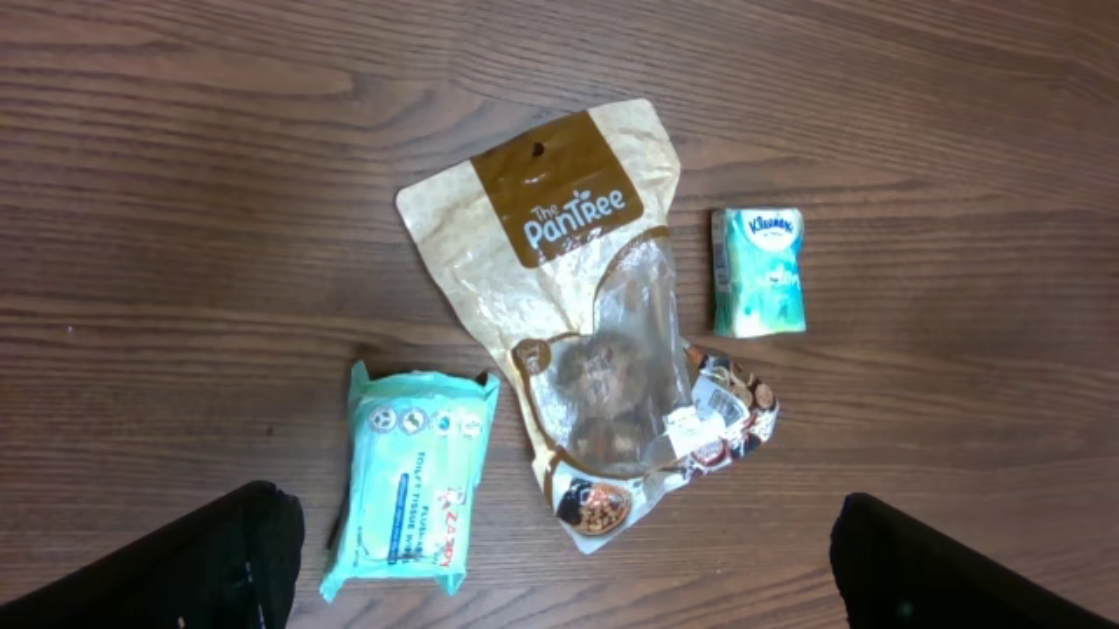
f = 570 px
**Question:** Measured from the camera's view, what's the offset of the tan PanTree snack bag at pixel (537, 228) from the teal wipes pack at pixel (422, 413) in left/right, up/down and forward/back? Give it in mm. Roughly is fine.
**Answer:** right: 60; up: 94; back: 8

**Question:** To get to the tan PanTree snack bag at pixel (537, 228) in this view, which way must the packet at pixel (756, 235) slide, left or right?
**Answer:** left

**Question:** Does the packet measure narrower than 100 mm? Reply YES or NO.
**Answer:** YES

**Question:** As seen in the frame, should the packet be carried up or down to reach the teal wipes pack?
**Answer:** down

